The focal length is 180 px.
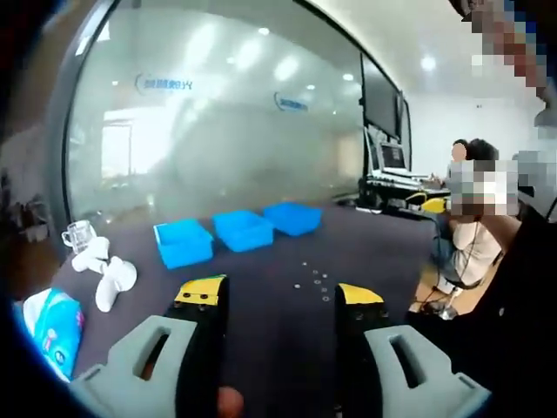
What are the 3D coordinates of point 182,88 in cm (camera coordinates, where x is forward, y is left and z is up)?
(52.6, 38.6, 43.5)

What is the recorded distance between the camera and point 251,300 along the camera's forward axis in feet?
0.861

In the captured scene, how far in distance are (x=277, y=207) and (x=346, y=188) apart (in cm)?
86.9

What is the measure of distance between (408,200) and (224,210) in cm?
66.6

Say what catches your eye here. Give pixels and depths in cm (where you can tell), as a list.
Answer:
- person [474, 231]
- blue-and-white packet [48, 327]
- glass cup [78, 234]
- dark table [260, 331]: 19.8 cm
- laptop [392, 158]: 136.4 cm

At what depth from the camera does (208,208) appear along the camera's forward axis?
0.701 metres

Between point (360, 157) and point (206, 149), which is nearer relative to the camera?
point (206, 149)

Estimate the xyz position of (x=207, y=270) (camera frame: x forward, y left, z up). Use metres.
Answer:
(0.336, 0.155, -0.137)

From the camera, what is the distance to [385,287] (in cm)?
26.9

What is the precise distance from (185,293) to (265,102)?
34.38 inches

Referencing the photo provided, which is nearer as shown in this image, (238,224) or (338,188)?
(238,224)

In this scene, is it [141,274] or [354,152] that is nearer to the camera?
[141,274]

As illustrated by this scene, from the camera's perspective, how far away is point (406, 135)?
9.325ft

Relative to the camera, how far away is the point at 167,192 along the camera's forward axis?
0.580 m

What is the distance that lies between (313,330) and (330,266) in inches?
6.93

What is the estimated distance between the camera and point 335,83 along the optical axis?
3.588 ft

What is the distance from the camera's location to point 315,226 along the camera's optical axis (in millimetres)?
566

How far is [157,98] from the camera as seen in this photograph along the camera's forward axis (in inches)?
18.76
